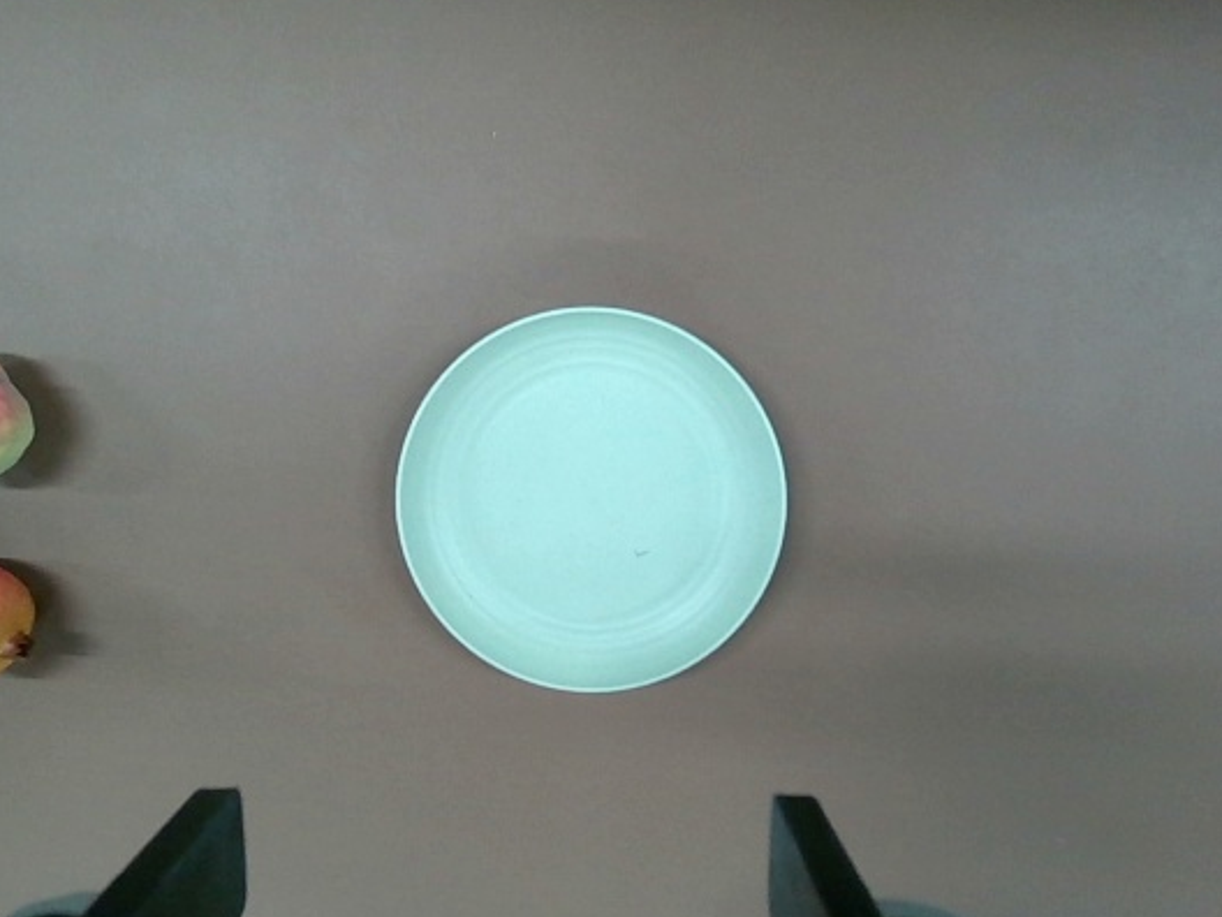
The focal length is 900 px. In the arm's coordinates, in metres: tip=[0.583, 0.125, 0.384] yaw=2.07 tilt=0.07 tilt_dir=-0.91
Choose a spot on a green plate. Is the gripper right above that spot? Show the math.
Green plate: pixel (593, 499)
Where the gripper would land: (592, 506)
Offset right in the picture ≈ 0.000 m
Offset up in the picture ≈ 0.004 m
Picture right, in the arm's axes = (cos(yaw), sin(yaw)) = (cos(2.07), sin(2.07)) = (-0.479, 0.878)
Picture up, in the arm's axes = (-sin(yaw), cos(yaw)) = (-0.878, -0.479)
Move = offset right × picture right + offset up × picture up = 0.000 × (-0.479, 0.878) + 0.004 × (-0.878, -0.479) = (-0.004, -0.002) m
Goal = tip + move = (0.583, 0.125) + (-0.004, -0.002) = (0.579, 0.123) m
Distance to move = √((-0.004)² + (-0.002)²) = 0.004 m
Lined up (within 0.02 m)? 0.004 < 0.02, so yes
